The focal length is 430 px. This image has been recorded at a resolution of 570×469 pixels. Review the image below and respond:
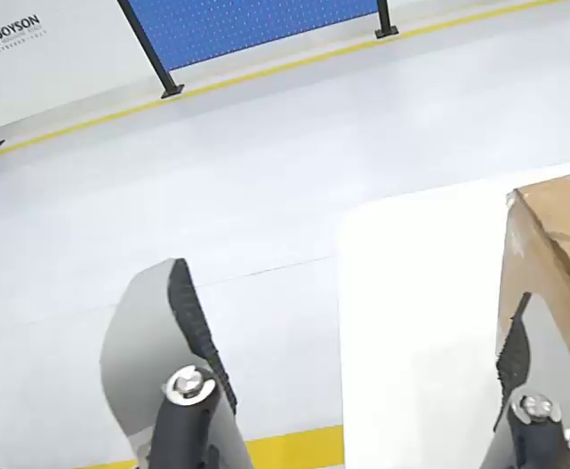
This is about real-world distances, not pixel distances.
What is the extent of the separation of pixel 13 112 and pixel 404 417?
11.782ft

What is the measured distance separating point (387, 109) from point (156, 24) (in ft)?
5.272

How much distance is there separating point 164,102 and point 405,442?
115.61 inches

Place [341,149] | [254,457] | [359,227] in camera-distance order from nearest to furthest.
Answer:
[359,227] → [254,457] → [341,149]

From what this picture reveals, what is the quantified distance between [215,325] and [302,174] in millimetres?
771

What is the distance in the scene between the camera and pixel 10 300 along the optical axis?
1.841 m

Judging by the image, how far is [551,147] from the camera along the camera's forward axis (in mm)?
1460

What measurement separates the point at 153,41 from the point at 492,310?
2.977 meters

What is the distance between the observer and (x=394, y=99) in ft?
6.811

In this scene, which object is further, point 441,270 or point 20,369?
point 20,369

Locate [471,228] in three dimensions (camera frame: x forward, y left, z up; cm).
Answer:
(41.7, -19.0, 0.8)

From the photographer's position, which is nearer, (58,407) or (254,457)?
(254,457)

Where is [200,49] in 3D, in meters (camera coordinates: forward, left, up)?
(2.883, 0.510, 1.137)

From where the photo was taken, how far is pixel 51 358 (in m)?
1.515

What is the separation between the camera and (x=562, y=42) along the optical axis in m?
1.986

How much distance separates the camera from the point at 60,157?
277.7cm

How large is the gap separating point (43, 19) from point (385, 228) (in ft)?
10.166

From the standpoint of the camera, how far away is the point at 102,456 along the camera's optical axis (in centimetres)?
115.8

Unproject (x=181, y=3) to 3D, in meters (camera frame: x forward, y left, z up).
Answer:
(2.735, 0.587, 1.336)

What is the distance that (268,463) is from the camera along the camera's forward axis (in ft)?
3.232

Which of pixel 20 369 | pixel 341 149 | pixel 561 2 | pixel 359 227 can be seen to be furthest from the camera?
pixel 561 2

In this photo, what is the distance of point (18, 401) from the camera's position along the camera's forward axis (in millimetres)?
1417

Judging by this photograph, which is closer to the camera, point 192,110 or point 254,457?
point 254,457
